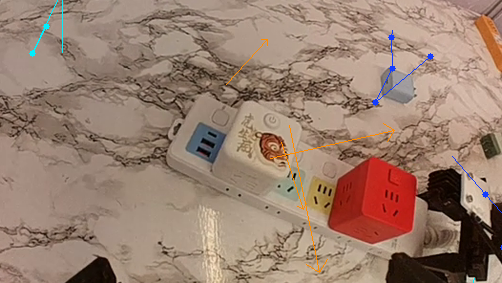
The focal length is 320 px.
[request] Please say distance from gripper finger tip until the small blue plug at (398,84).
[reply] Around 40.8 cm.
